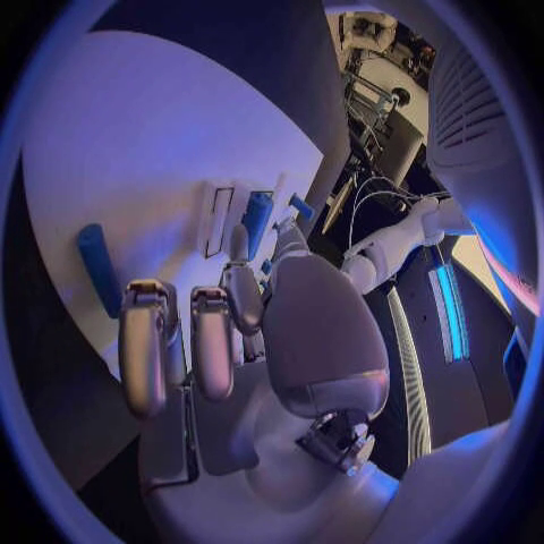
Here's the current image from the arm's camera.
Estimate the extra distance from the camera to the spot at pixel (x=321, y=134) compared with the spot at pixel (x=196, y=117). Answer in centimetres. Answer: That's about 14.4 centimetres.
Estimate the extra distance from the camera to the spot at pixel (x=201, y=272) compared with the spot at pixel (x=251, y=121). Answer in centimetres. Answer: That's about 5.4 centimetres.
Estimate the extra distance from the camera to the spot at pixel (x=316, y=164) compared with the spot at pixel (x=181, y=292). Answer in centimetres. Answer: That's about 13.0 centimetres.
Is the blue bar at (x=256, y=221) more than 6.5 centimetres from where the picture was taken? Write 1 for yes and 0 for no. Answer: 1
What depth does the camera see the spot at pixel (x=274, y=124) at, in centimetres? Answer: Depth: 12.0 centimetres.
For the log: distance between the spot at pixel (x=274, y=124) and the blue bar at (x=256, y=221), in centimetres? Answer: The distance is about 8.0 centimetres.
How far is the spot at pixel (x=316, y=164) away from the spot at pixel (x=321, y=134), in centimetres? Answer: Roughly 6.3 centimetres in a straight line.
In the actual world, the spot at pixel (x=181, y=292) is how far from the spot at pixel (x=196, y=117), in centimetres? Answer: About 12.6 centimetres apart.
